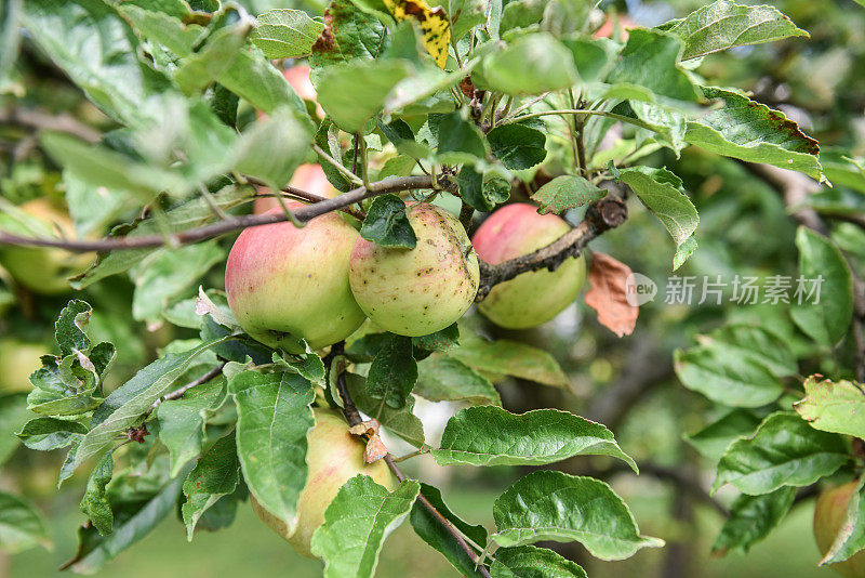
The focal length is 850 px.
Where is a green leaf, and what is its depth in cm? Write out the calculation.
Location: (521, 438)
Edge pixels: (441, 436), (614, 438)
Apparent size = sqrt((614 - 441)**2 + (438 - 436)**2) = 173 px
Real size ~ 7.6 cm
Distance from the camera = focal length * real size / apparent size = 850 * 7.6 / 173 = 37.3 cm
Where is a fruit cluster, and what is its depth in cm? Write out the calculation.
Location: (390, 280)
Edge pixels: (225, 287), (582, 264)
Apparent size = sqrt((582 - 225)**2 + (287 - 264)**2) = 358 px
Real size ~ 15.7 cm
Distance from the camera = focal length * real size / apparent size = 850 * 15.7 / 358 = 37.3 cm
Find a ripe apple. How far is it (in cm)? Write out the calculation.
Location: (325, 477)
Edge pixels: (287, 540), (350, 434)
Apparent size = sqrt((350 - 287)**2 + (540 - 434)**2) = 123 px
Real size ~ 5.6 cm
Distance from the camera = focal length * real size / apparent size = 850 * 5.6 / 123 = 38.7 cm
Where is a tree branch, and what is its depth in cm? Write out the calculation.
Location: (557, 248)
Edge pixels: (478, 289), (626, 207)
Apparent size = sqrt((626 - 478)**2 + (289 - 207)**2) = 169 px
Real size ~ 9.1 cm
Distance from the camera = focal length * real size / apparent size = 850 * 9.1 / 169 = 45.8 cm
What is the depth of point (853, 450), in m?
0.50
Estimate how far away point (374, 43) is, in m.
0.36
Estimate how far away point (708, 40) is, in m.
0.38
